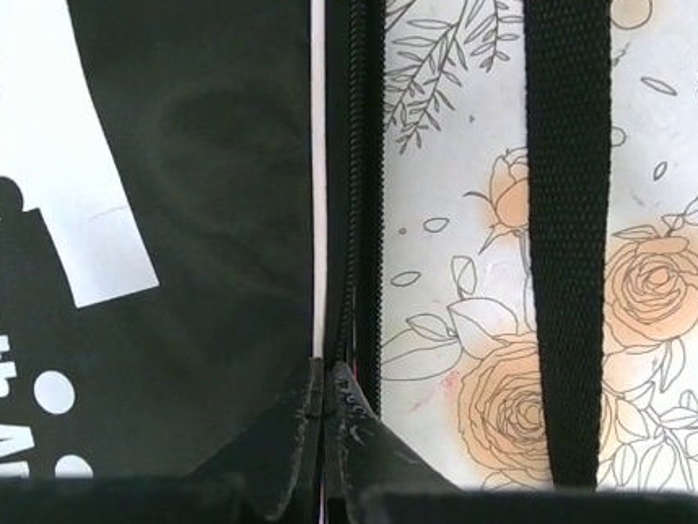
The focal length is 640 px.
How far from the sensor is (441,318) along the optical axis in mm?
162

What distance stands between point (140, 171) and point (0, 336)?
6.0 cm

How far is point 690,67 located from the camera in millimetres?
147

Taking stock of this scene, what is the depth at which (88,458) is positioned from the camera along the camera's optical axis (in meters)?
0.167

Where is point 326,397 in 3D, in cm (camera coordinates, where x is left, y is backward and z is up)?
(0.4, -11.9, -2.6)

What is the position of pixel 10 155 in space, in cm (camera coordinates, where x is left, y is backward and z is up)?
(8.5, -15.8, 2.7)

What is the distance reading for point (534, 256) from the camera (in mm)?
157

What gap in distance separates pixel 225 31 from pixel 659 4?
0.099 metres

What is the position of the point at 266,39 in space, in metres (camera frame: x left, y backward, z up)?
(0.020, -0.151, 0.052)

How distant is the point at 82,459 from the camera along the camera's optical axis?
0.550 ft

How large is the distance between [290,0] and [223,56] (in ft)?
0.066

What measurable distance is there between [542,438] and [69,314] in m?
0.127

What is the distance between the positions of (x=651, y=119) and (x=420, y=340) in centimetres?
7.5

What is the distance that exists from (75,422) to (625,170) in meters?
0.154

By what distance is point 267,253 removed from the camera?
15.7cm

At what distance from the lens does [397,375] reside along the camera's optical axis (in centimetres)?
16.5

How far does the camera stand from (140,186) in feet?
0.513

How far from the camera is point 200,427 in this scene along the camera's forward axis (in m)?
0.163
